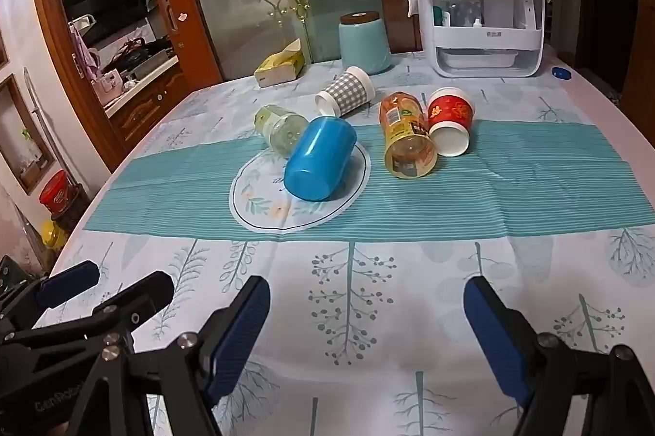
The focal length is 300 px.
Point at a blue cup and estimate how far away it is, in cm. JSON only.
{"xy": [316, 166], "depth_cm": 32.6}
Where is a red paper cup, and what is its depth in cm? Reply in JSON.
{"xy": [450, 107], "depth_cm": 36.2}
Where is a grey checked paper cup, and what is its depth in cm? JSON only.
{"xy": [350, 90], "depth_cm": 46.5}
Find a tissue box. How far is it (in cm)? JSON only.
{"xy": [283, 66], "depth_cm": 64.1}
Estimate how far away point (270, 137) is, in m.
0.391
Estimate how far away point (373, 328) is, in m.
0.237
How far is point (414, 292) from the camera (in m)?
0.257
